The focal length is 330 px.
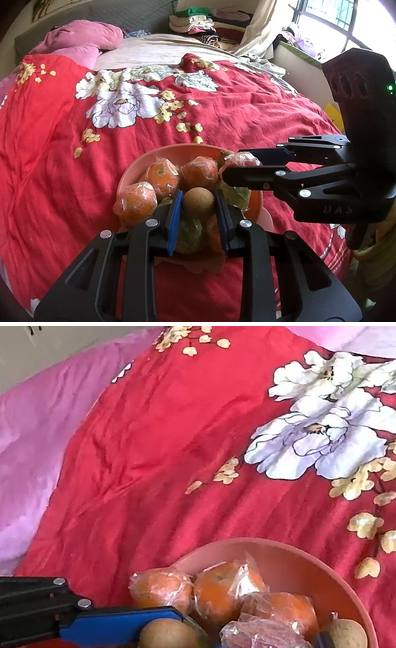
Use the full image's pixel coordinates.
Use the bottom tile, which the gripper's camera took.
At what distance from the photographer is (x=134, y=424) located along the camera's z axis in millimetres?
382

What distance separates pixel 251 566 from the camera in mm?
182

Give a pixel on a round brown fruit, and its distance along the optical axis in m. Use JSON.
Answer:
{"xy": [167, 636], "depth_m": 0.132}

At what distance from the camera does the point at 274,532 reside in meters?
0.219

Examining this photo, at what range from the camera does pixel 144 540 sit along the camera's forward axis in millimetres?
267

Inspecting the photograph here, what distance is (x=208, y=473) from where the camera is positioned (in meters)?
0.319

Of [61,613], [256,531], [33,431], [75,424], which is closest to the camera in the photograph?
[61,613]

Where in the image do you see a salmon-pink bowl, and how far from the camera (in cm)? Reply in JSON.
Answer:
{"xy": [274, 547], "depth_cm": 18.8}

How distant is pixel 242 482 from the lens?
0.276 meters

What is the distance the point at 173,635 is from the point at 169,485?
0.202 meters

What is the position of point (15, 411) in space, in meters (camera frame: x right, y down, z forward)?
(-0.296, -0.135, 0.458)

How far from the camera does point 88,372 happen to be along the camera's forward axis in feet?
1.491

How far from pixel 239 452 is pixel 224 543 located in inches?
5.39

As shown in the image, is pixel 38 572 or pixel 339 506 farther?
pixel 38 572

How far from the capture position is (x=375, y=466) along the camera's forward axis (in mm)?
214

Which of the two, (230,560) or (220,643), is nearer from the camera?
(220,643)

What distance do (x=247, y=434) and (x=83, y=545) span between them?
0.687ft

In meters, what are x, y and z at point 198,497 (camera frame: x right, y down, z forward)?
(0.001, 0.009, 0.277)

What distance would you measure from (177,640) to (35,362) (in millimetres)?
2408
